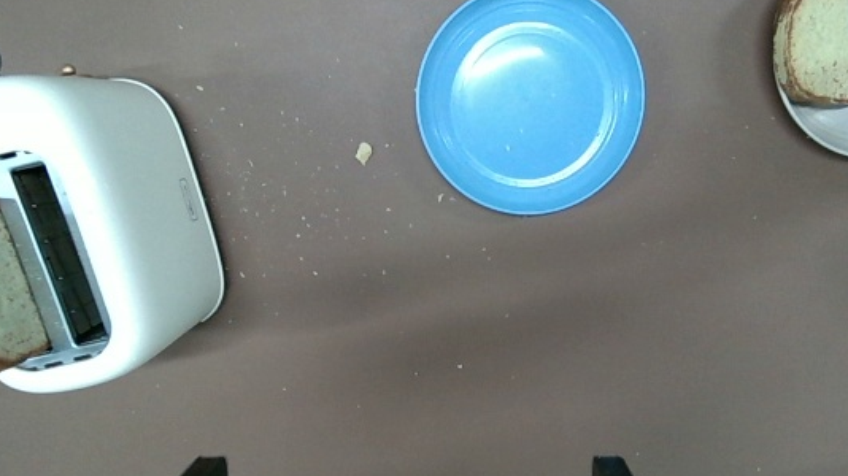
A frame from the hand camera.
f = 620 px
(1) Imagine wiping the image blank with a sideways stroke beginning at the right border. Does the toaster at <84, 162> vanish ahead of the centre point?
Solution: no
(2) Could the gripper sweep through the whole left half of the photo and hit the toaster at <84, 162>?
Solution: yes
